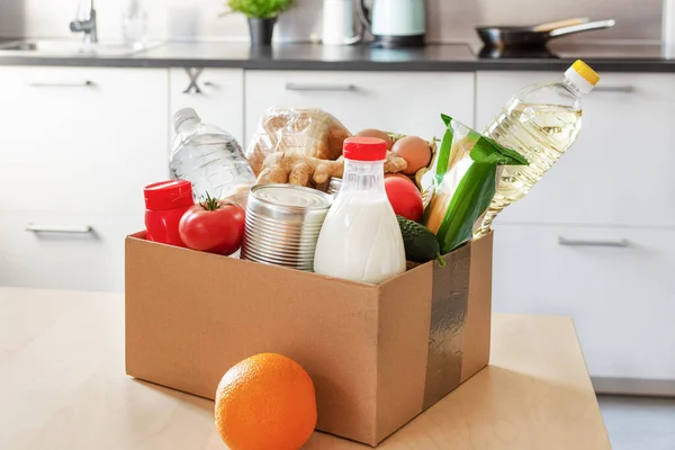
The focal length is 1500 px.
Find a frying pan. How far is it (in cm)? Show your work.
Position in the image: (534, 34)
Edge pixels: (482, 39), (614, 23)
Apparent size = √((614 - 482)² + (39 - 23)²) = 133 px
Physical size ≈ 29.9 cm
Distance from the camera = focal length · physical size / apparent size = 1500 · 29.9 / 133 = 337.2 cm
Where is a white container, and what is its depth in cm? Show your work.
Position in the image: (361, 221)
Edge pixels: (358, 281), (366, 137)
Apparent size = √((366 - 358)² + (281 - 137)²) = 144 px
Physical size ≈ 13.5 cm
Distance from the camera = focal length · physical size / apparent size = 1500 · 13.5 / 144 = 140.6 cm
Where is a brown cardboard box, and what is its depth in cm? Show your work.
Position in the image: (312, 327)
Edge pixels: (126, 314), (487, 344)
Apparent size = √((487 - 126)² + (344 - 314)²) = 362 px
Physical size ≈ 35.4 cm
Distance from the camera = focal length · physical size / apparent size = 1500 · 35.4 / 362 = 146.7 cm
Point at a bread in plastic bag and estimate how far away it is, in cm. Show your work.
Position in the image: (296, 135)
Edge pixels: (251, 141), (347, 129)
Apparent size = √((347 - 251)² + (141 - 129)²) = 97 px
Physical size ≈ 11.0 cm
Distance from the camera = focal length · physical size / apparent size = 1500 · 11.0 / 97 = 170.1 cm
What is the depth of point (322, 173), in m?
1.585
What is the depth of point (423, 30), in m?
3.589
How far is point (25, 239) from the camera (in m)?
3.335
